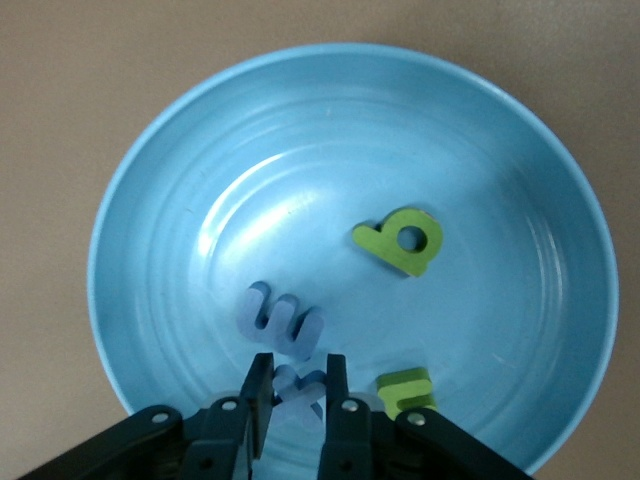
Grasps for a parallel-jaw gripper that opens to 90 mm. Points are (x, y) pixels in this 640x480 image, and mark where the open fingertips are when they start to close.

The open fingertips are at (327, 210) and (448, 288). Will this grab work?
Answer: Yes

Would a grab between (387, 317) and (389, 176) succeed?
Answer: No

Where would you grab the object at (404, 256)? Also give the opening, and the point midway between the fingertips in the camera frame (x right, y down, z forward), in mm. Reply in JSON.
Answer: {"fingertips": [[312, 196], [475, 287]], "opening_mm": 76, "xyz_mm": [29, -1, 156]}

